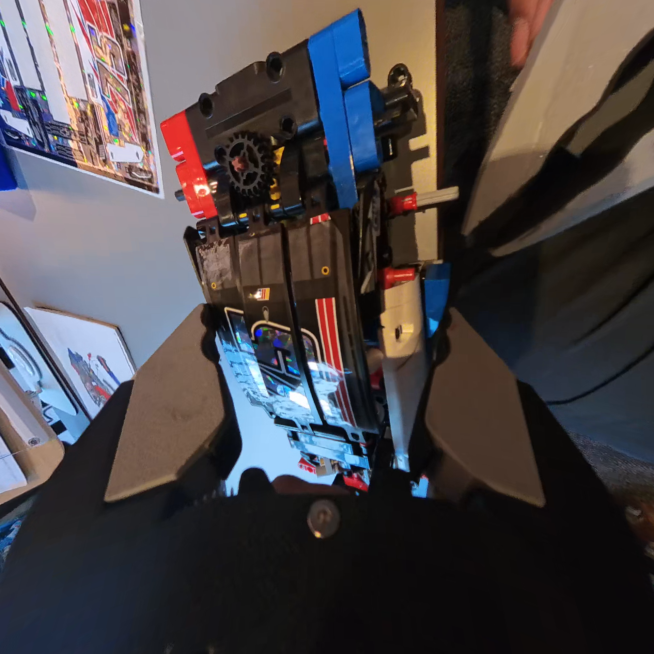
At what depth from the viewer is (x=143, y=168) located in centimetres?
19.1

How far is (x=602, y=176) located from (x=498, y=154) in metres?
0.030

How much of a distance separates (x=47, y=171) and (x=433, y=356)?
346 mm

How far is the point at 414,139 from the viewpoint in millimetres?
119

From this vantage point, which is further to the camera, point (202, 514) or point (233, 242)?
point (233, 242)

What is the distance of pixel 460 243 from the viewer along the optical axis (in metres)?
0.172

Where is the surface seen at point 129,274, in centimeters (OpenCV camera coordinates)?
(-18.2, -4.8, 25.3)

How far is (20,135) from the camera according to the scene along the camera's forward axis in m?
0.233

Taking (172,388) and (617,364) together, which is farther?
(617,364)

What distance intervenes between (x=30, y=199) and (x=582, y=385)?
53.3 cm

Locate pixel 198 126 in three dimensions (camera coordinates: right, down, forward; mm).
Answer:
(-48, -75, 103)

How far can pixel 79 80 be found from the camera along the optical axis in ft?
0.598

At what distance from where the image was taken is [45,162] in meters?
0.235

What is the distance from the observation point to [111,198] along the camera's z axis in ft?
0.717

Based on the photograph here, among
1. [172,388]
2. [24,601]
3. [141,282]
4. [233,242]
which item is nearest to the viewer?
[24,601]

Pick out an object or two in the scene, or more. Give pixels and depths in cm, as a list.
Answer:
- lego car [283, 247]: 9.8 cm

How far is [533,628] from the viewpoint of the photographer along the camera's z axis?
3.8 cm

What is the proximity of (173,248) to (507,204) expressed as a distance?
0.217 meters
